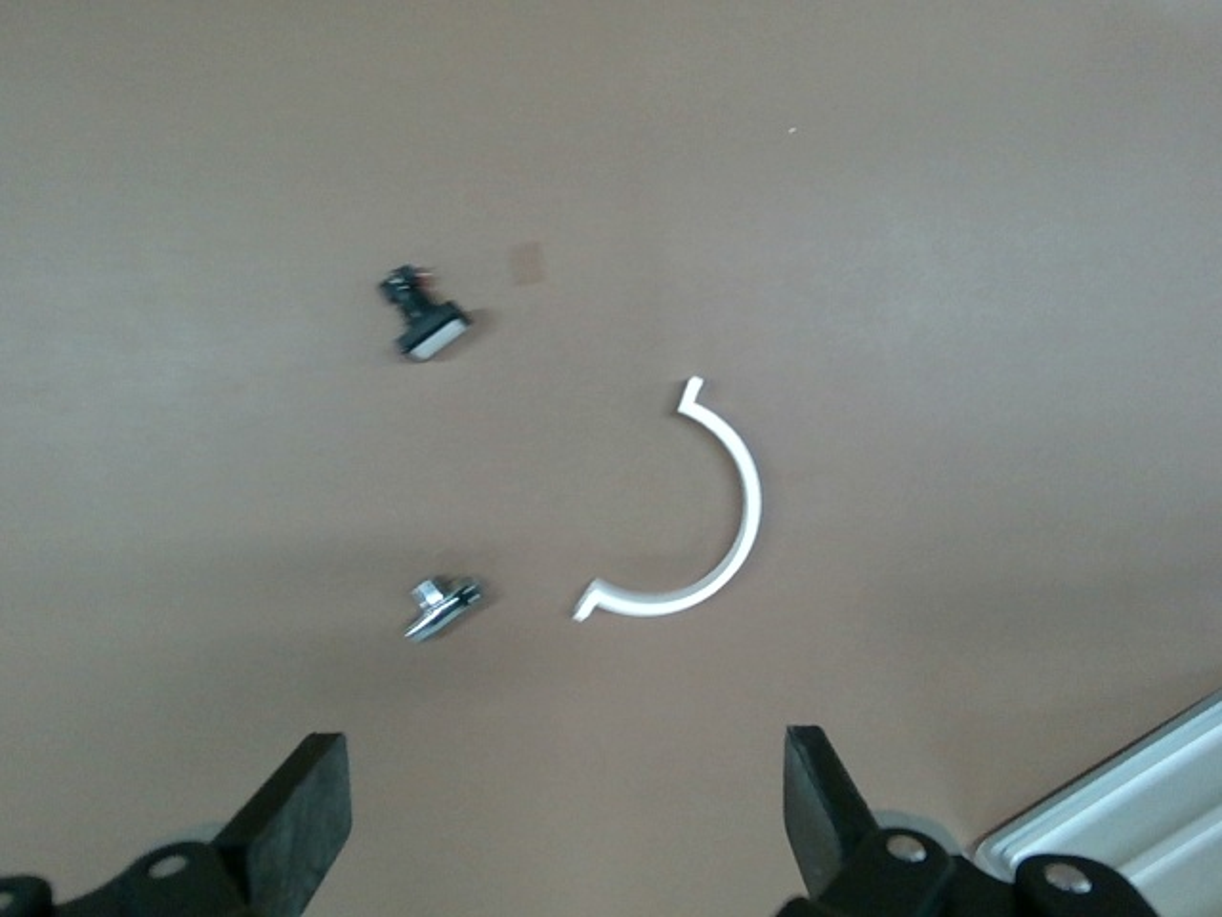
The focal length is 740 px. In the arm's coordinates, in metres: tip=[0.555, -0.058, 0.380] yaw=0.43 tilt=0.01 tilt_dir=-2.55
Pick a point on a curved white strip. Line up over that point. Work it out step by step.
Curved white strip: at (608, 597)
Spot straight below the gripper: (607, 502)
Offset right in the image ≈ -0.001 m
Offset up in the image ≈ -0.069 m
Image right, in the arm's axes = (cos(yaw), sin(yaw)) = (cos(0.43), sin(0.43)) = (0.909, 0.417)
Image up, in the arm's axes = (-sin(yaw), cos(yaw)) = (-0.417, 0.909)
Move = offset right × image right + offset up × image up = -0.001 × (0.909, 0.417) + (-0.069) × (-0.417, 0.909) = (0.028, -0.063) m
New position = tip + move = (0.555, -0.058) + (0.028, -0.063) = (0.583, -0.121) m
Length of the move = √(0.028² + (-0.063)²) = 0.069 m
Lined up before the move (within 0.02 m)? 0.069 ≥ 0.02, so no
